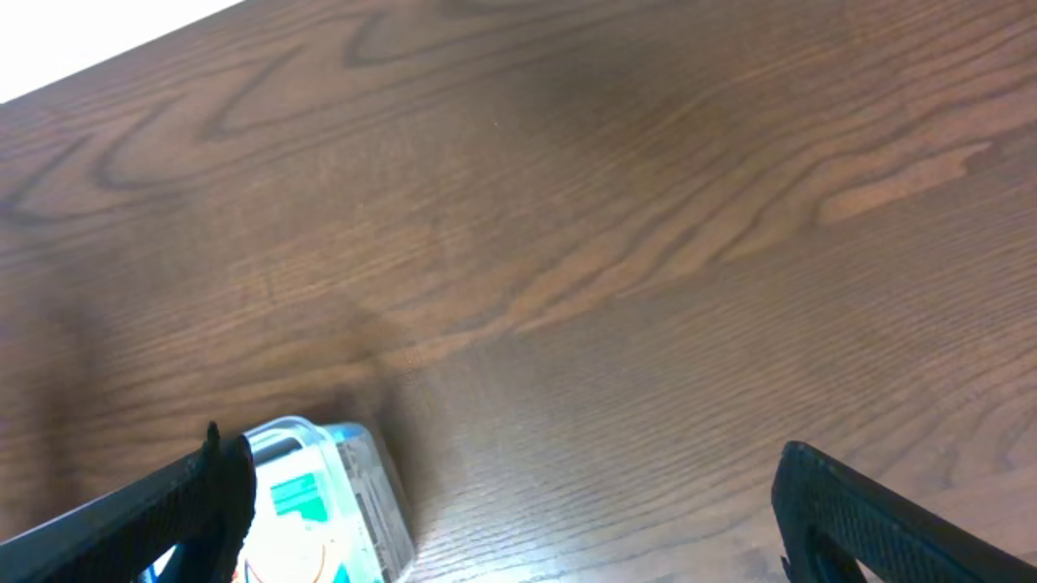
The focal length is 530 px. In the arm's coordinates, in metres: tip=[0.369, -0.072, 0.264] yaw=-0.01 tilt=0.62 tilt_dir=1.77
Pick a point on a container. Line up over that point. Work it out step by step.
Container: at (329, 536)
Going straight down, the gripper lands at: (574, 409)
Gap right in the picture ≈ -0.144 m
Gap up in the picture ≈ -0.074 m
Picture right, in the arm's axes = (cos(yaw), sin(yaw)) = (cos(-0.01), sin(-0.01)) = (1.000, -0.010)
Picture up, in the arm's axes = (-sin(yaw), cos(yaw)) = (0.010, 1.000)
Move = gap right * picture right + gap up * picture up = -0.144 * (1.000, -0.010) + (-0.074) * (0.010, 1.000) = (-0.145, -0.073) m
New position = tip + move = (0.369, -0.072) + (-0.145, -0.073) = (0.224, -0.145) m
Length of the move = sqrt((-0.145)^2 + (-0.073)^2) = 0.162 m
Lined up already (within 0.02 m)? 0.162 >= 0.02, so no
